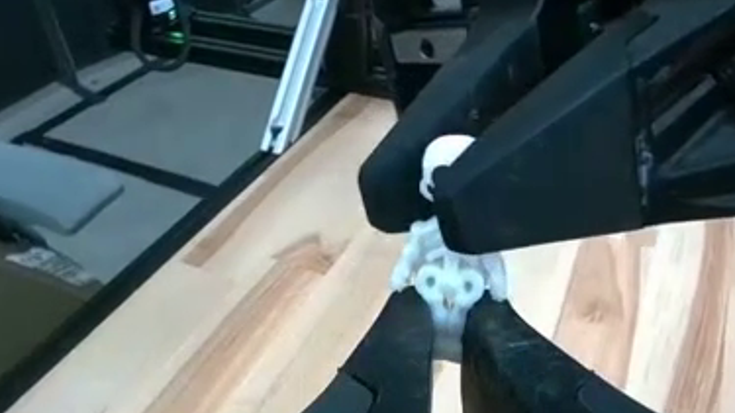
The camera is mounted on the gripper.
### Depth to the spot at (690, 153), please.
10.9 centimeters

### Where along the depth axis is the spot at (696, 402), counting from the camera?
29.7 centimeters

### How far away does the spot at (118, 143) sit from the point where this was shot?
222.4 centimeters

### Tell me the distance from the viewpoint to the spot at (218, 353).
34.2 centimeters

